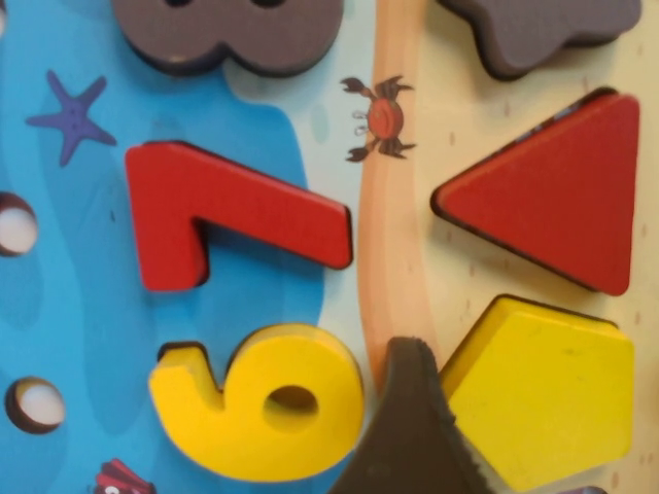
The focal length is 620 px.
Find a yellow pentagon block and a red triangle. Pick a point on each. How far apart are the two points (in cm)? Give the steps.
Yellow pentagon block: pixel (539, 381), depth ≈ 11.2 cm
Red triangle: pixel (552, 200), depth ≈ 10.7 cm
Offset in the image plane ≈ 3.2 cm
Depth offset = 11.2 − 10.7 = 0.5 cm
Total distance = √(offset in the image plane² + depth offset²) = √(3.2² + 0.5²) = 3.2 cm
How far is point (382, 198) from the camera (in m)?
0.112
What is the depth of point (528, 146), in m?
0.105
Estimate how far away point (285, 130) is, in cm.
11.1
